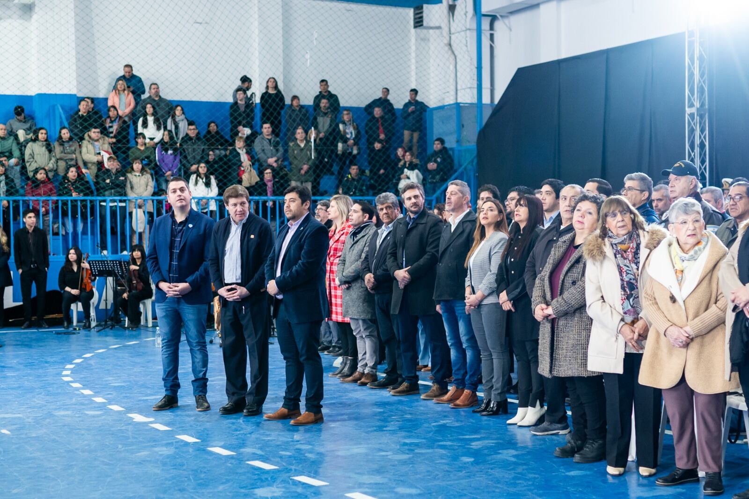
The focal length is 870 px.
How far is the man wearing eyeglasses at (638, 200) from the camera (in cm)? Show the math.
Edge pixels: (638, 172), (647, 224)
True size ~ 35.8 cm
Size in the image = sqrt((647 - 638)**2 + (224 - 172)**2) = 53 px
Distance = focal length * true size / size in the image = 870 * 35.8 / 53 = 587.7 cm
